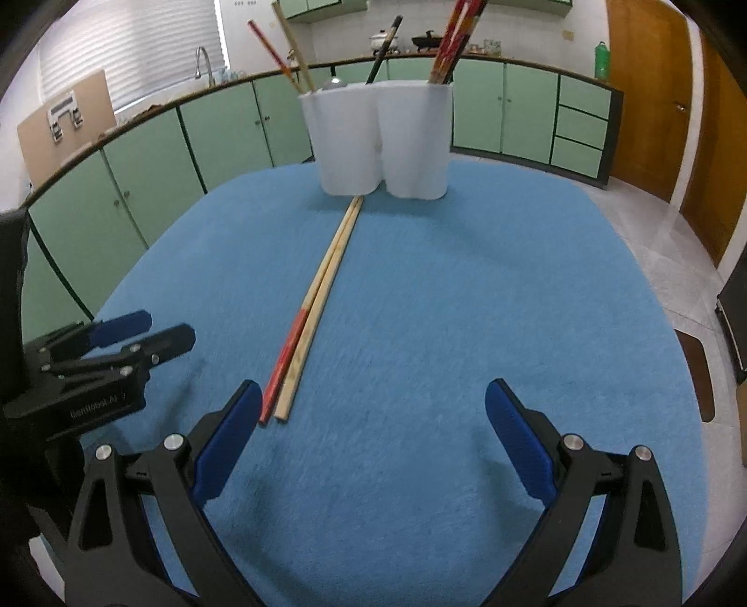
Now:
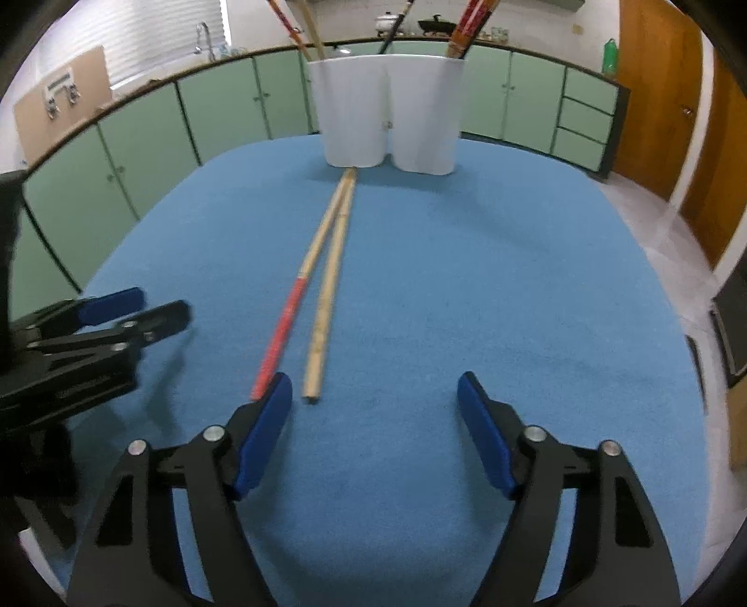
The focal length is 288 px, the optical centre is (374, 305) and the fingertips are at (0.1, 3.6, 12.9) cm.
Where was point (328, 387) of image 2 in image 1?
[325, 407]
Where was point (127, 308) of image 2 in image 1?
[133, 331]
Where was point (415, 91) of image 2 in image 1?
[403, 119]
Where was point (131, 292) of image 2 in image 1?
[138, 316]
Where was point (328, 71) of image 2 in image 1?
[319, 104]
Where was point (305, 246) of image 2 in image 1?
[308, 278]
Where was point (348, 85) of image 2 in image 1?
[339, 116]
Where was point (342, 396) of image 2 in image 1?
[338, 416]
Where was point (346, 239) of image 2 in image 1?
[344, 269]
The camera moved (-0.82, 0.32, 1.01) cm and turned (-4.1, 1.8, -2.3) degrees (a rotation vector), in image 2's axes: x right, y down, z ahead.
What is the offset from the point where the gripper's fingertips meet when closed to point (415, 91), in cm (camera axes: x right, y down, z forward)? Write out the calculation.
In image 1: (403, 119)
Lens distortion: too large to triangulate
Estimated depth ≈ 19.4 cm
Right of the camera ≈ 3.6 cm
Down from the camera ≈ -18.3 cm
From the fingertips = (right, down, depth) − fingertips = (3.6, -18.3, 19.4) − (0.1, 3.6, 12.9) = (3.5, -21.9, 6.5) cm
If I closed now, would that point be between the fingertips? no
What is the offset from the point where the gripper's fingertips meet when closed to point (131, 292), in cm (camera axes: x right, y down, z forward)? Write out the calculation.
In image 1: (138, 316)
Lens distortion: too large to triangulate
Estimated depth ≈ 15.7 cm
Right of the camera ≈ -18.1 cm
Down from the camera ≈ -0.9 cm
From the fingertips = (right, down, depth) − fingertips = (-18.1, -0.9, 15.7) − (0.1, 3.6, 12.9) = (-18.2, -4.5, 2.8) cm
If I closed now, would that point be between the fingertips? no
